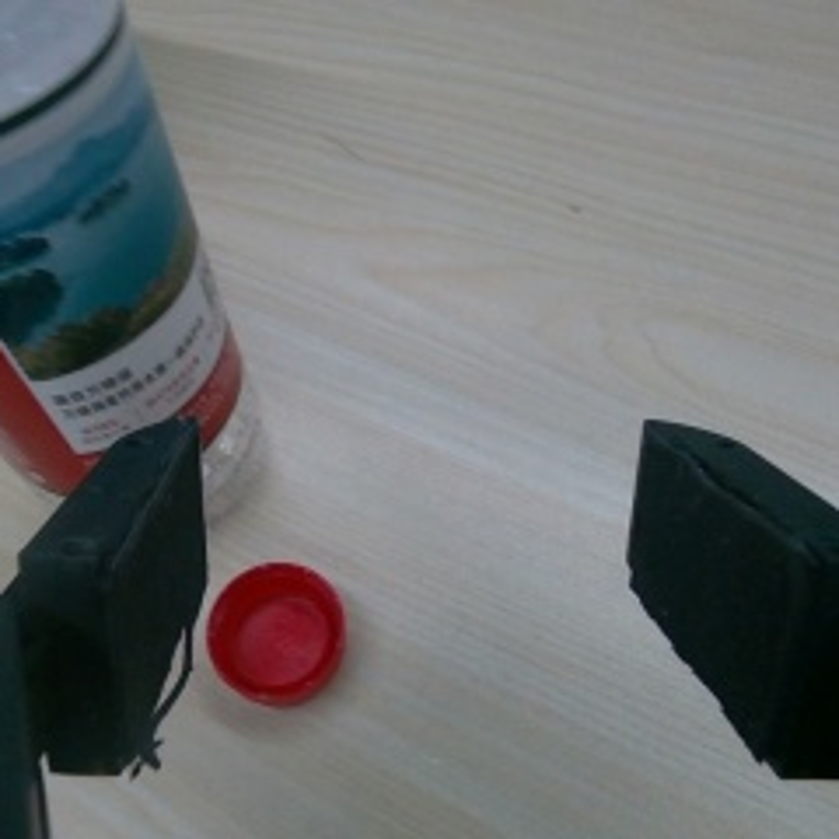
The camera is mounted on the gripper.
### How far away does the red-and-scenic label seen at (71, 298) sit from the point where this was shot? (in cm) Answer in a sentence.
The camera sees the red-and-scenic label seen at (71, 298) at a depth of 12.6 centimetres.

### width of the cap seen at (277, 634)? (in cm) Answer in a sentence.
Width-wise, the cap seen at (277, 634) comes in at 3.2 centimetres.

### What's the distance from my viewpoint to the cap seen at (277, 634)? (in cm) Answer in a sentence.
The range from the camera to the cap seen at (277, 634) is 18.3 centimetres.

